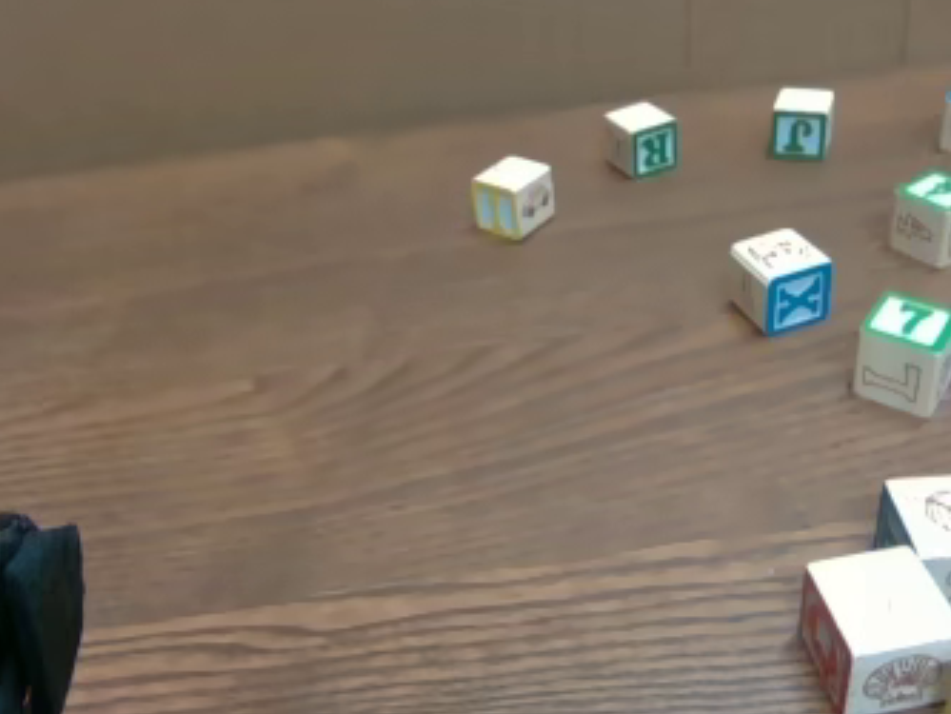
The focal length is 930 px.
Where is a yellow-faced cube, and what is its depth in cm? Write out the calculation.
Position in the image: (515, 195)
Edge pixels: (472, 198), (552, 198)
Span in the image = 552 - 472 = 80 px
Actual span ~ 4.1 cm
Depth = focal length * actual span / span in the image = 930 * 4.1 / 80 = 47.7 cm
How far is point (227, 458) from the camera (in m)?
0.358
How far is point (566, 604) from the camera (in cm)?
28.6
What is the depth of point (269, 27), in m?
0.599
